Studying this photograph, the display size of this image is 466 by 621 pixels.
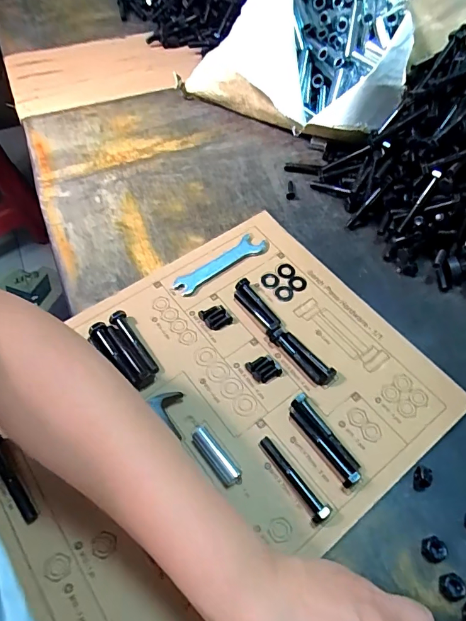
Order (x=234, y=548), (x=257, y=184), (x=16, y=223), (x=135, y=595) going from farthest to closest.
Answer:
(x=16, y=223) > (x=257, y=184) > (x=135, y=595) > (x=234, y=548)

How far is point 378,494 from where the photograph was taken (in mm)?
344

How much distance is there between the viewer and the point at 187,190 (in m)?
0.534

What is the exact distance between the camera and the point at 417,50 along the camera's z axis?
1.532 feet

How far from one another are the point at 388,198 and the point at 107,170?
347mm

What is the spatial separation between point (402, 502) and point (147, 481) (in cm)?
21.7

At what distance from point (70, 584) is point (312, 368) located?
25.5 centimetres

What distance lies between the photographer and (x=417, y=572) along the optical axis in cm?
31.8

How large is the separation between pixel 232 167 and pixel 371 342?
29.9 cm

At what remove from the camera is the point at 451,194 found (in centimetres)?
43.6

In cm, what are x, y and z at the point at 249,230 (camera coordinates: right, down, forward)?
(1.9, -9.3, 49.1)

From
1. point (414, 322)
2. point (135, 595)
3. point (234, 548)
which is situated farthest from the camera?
point (414, 322)

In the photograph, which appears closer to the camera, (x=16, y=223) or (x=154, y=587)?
(x=154, y=587)

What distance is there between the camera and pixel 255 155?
1.871ft

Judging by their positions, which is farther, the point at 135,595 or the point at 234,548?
the point at 135,595

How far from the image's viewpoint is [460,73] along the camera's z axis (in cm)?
44.3

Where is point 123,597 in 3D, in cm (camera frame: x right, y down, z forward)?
(-7.8, 20.3, 30.0)

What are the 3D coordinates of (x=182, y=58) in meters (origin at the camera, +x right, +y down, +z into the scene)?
(-0.081, -0.407, 0.684)

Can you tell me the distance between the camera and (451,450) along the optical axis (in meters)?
0.365

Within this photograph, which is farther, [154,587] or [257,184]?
[257,184]

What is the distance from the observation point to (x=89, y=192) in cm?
52.3

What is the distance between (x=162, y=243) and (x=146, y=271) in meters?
0.044

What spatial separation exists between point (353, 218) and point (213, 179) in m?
0.183
